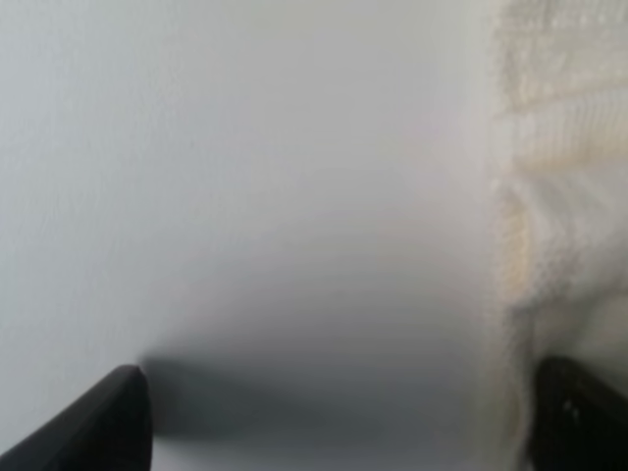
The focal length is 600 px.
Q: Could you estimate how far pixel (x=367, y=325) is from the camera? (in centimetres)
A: Approximately 10.9 cm.
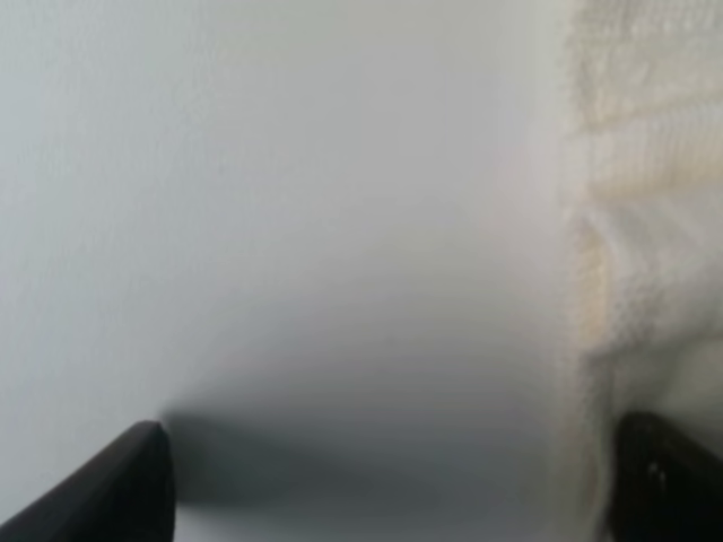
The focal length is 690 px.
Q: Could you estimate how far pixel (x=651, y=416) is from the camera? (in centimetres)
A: Approximately 10.5 cm.
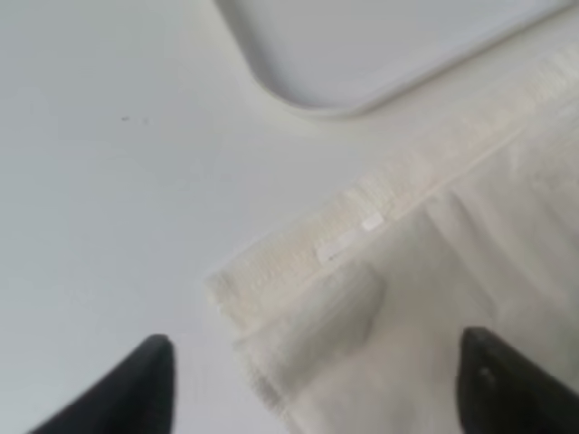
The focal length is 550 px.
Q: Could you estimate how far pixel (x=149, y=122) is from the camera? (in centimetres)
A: Approximately 21.6 cm.
